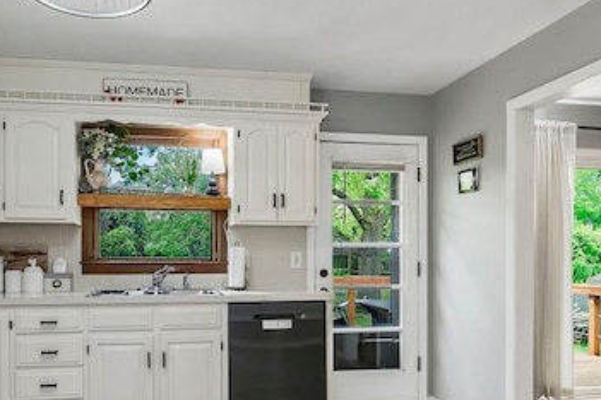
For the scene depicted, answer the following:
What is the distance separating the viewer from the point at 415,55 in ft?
12.5

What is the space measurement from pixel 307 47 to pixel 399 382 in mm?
2741

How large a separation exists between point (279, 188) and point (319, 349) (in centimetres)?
118

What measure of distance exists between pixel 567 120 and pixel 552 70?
5.60ft

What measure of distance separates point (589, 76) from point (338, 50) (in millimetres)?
1431

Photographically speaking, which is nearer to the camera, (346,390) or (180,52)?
(180,52)

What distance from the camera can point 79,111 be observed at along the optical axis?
3.54m

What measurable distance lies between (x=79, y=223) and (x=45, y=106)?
831 mm

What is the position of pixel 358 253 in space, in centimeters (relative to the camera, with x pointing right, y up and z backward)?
(45, -45, -443)

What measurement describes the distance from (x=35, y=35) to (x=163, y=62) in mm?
884

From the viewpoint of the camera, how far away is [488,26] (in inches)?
135

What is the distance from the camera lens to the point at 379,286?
4.45 metres

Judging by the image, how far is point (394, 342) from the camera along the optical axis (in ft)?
14.6

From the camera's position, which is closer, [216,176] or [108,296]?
[108,296]

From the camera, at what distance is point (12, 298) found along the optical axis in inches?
123

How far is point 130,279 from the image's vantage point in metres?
3.78

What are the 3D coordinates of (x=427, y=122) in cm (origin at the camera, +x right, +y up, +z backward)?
(102, 64, -469)

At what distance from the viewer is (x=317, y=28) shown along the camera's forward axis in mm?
3297

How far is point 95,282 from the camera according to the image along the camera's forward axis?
3.71 meters

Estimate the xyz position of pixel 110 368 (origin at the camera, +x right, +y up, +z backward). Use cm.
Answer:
(-122, -108, -319)

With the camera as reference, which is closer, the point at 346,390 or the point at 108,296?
the point at 108,296
